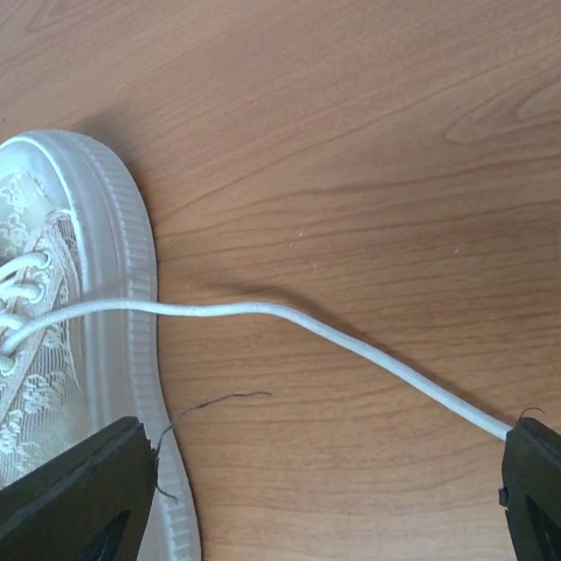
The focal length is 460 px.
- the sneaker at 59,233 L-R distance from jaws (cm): 12 to the left
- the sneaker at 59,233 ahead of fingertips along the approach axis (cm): 12
